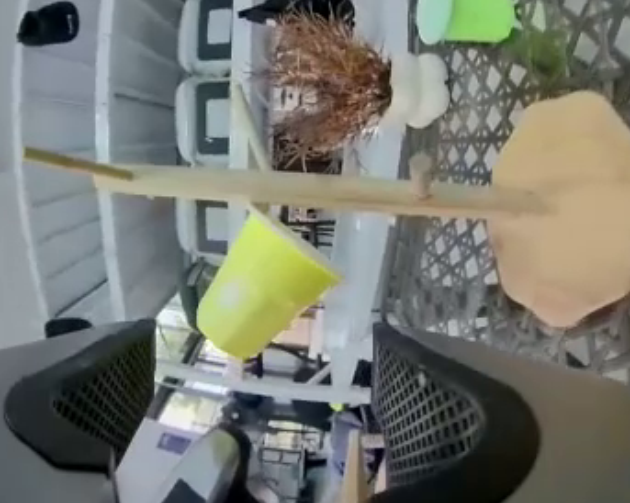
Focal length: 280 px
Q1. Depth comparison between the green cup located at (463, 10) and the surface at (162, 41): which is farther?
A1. the surface at (162, 41)

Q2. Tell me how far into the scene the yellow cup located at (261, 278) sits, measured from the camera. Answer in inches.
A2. 6 in

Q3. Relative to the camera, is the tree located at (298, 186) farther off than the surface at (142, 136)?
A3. nope

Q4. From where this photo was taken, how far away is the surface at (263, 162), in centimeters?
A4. 16 cm

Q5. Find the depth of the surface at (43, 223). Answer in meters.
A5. 0.78 m

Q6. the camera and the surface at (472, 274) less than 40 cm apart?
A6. yep

